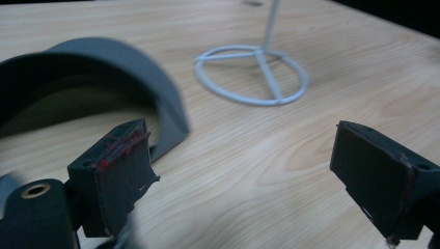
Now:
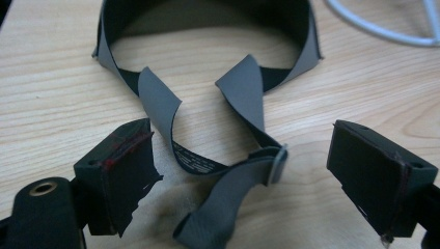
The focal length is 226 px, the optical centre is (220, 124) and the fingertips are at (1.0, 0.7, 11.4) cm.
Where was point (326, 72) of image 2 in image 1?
[195, 141]
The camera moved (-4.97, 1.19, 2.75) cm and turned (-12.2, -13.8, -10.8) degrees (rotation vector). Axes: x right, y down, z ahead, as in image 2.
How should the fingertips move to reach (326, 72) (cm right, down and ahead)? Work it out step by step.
In image 1: (195, 141)
Lens distortion: small
With the camera's turn undone = (195, 141) rotated by (12.2, 13.8, 10.8) degrees = (251, 93)
Shift in x = 251 - 326 = -75 px
Pixels from centre = 251 - 220 = 31 px
Depth = (focal length × move right - pixels from centre × move ahead) / shift = (226 × (-4.97) - 31 × 2.75) / (-75) = (-1123.22 - 85.25) / (-75) = -1208.47 / (-75) = 16.1 cm
Right of the camera = (x - centre x) × depth / focal length = (326 - 220) × 16.1 / 226 = 7.6 cm
Down from the camera = (y - centre y) × depth / focal length = (72 - 124) × 16.1 / 226 = -3.7 cm
Offset = (right, down, depth) - fingertips = (7.6, -3.7, 16.1) - (1.0, 0.7, 11.4) = (6.6, -4.4, 4.7) cm
Would the fingertips close on that exact spot? no
